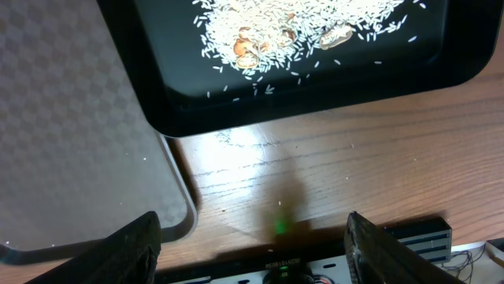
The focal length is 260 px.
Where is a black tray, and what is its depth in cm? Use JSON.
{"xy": [315, 87], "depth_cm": 23.7}
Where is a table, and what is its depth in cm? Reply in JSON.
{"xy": [331, 173], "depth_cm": 28.6}
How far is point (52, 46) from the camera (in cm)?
22.4
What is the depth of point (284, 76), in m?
0.234
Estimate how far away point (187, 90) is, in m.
0.241
